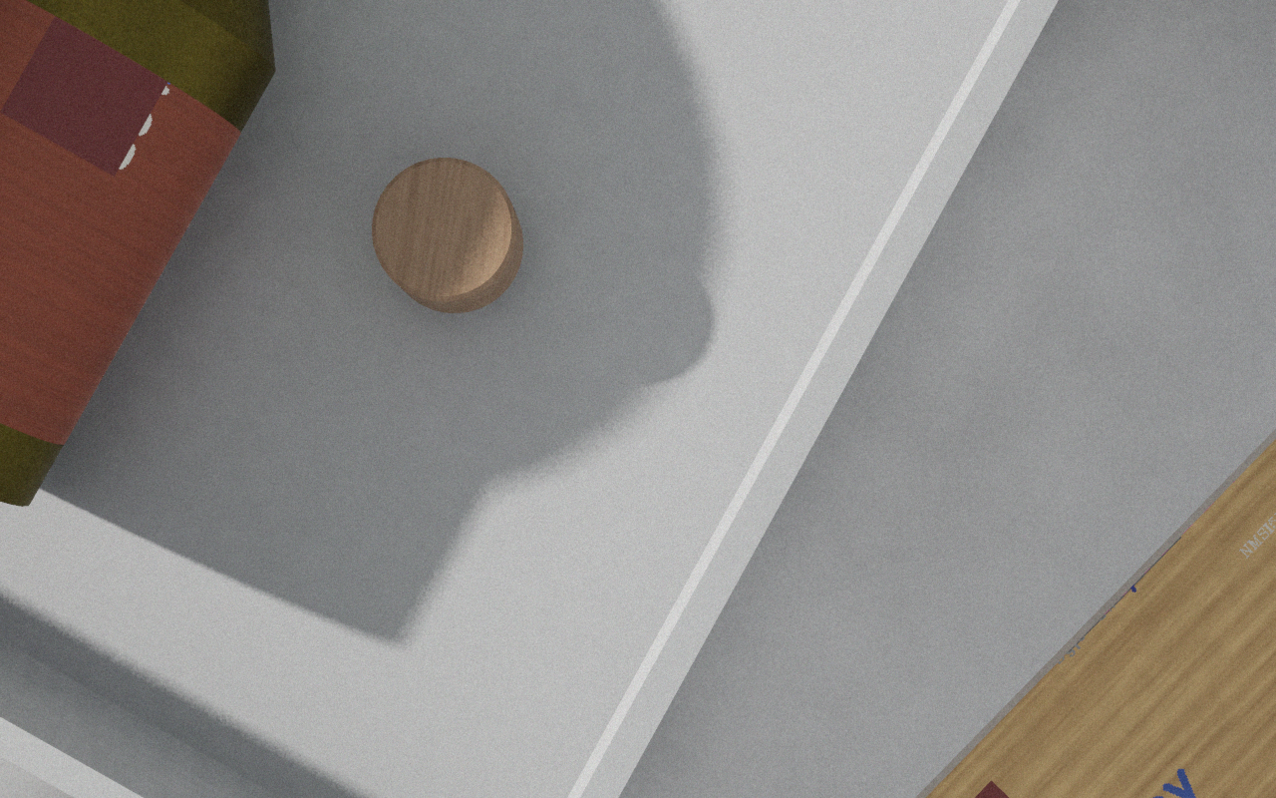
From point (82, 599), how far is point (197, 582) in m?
0.026

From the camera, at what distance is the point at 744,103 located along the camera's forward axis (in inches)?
20.65

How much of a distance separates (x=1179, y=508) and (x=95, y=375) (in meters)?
0.242

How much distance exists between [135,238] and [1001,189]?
194 millimetres

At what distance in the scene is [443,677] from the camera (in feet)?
1.699

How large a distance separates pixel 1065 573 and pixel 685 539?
0.086m

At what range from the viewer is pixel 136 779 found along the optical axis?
17.99 inches

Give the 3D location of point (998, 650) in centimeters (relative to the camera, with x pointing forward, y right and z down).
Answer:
(52.1, 8.1, 5.7)

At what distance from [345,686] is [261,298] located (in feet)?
0.294

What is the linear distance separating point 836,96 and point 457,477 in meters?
0.122

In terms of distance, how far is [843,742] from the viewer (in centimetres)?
52.0

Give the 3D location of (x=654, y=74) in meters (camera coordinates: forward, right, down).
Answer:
(0.525, 0.004, -0.074)

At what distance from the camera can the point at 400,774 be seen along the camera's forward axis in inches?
20.35

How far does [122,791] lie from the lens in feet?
1.461

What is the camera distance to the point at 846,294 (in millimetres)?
513

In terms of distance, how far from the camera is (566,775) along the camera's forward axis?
51.7 cm

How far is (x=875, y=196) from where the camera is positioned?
0.523m

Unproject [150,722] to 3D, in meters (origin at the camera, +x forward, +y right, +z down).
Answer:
(0.518, -0.110, 0.073)
